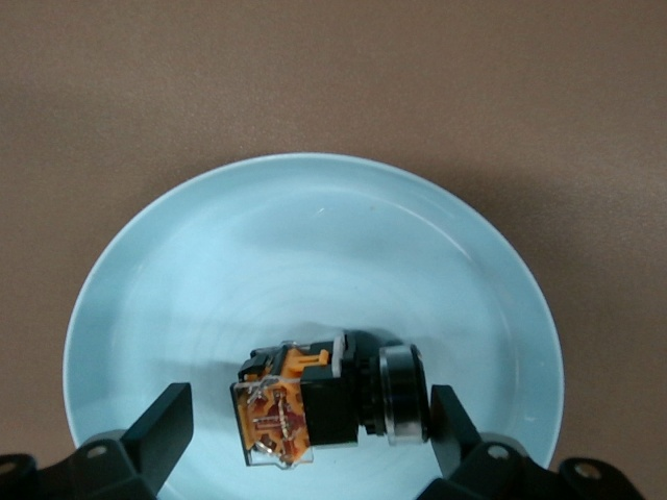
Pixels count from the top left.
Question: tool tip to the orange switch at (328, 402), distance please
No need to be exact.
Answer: 3 cm

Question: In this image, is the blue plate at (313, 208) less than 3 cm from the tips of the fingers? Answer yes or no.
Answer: no

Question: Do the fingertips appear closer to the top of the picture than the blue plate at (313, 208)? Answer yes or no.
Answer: no

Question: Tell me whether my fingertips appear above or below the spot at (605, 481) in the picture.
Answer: above

